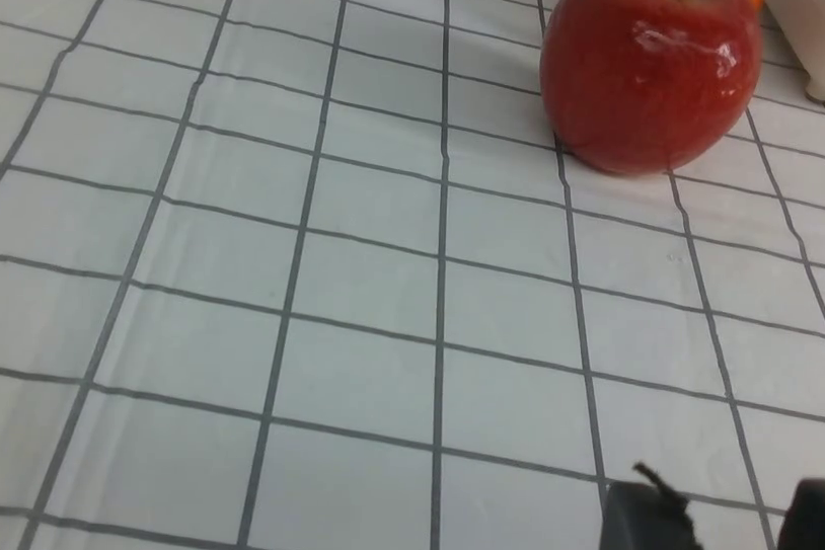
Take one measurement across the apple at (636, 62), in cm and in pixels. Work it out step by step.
Actual span ~ 7.8 cm
Opposite edges: (543, 39), (753, 92)
Apparent span = sqrt((753 - 543)**2 + (92 - 39)**2) = 217 px
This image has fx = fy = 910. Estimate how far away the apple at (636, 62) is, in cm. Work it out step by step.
Depth = focal length * actual span / apparent span = 910 * 7.8 / 217 = 32.7 cm
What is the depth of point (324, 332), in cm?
27.2
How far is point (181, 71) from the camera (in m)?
0.349
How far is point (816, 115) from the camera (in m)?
0.436
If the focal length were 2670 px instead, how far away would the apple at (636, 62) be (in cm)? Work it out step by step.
Depth = focal length * actual span / apparent span = 2670 * 7.8 / 217 = 96.0 cm
